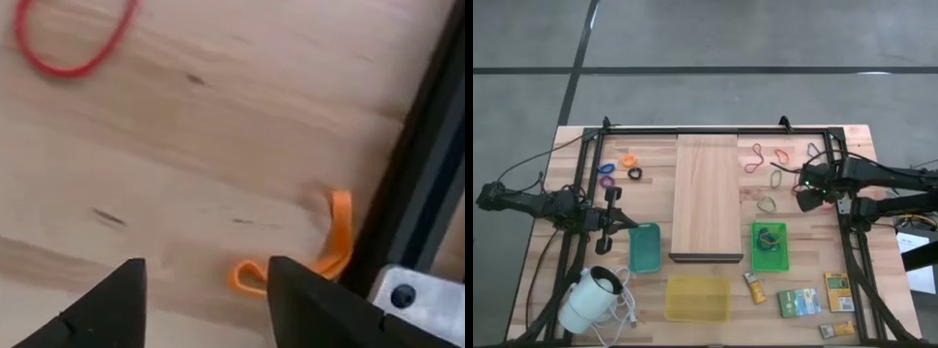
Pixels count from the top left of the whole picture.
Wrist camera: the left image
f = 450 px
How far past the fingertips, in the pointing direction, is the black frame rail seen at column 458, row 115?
roughly 59 millimeters
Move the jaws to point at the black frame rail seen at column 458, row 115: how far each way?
right: 87 millimeters, up: 32 millimeters
